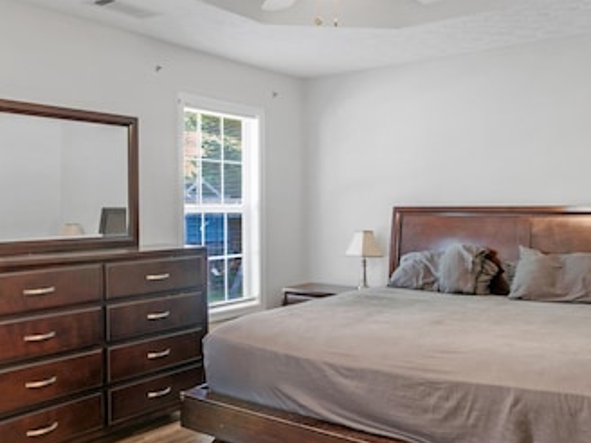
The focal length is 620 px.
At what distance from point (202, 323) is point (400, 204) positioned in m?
2.00

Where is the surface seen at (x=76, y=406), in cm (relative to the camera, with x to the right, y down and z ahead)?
(-113, 95, 318)

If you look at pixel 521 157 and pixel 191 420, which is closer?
pixel 191 420

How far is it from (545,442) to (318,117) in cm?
385

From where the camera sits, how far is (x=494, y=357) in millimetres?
2398

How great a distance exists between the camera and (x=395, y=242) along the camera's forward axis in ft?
16.2

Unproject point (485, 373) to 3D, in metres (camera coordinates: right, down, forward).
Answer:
(0.68, 0.55, 2.27)

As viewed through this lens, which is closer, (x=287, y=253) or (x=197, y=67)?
(x=197, y=67)

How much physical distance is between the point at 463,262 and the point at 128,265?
7.23 feet

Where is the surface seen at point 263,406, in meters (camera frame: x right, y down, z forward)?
(-0.15, 0.84, 2.83)

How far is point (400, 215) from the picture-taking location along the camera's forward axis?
4.93 m

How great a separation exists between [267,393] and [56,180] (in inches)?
70.3

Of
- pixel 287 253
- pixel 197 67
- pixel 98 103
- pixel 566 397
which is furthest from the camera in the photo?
pixel 287 253

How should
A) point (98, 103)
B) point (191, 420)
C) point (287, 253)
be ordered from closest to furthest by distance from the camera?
point (191, 420), point (98, 103), point (287, 253)

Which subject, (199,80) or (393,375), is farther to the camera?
(199,80)

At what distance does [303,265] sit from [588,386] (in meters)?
3.66

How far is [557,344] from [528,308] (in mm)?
977

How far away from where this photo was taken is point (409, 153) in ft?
16.4

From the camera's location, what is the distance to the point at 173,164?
14.2 ft

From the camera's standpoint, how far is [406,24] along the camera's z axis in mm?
4005

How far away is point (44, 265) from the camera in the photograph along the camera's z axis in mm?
3039

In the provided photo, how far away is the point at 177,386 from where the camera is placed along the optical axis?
373 cm

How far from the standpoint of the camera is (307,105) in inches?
220
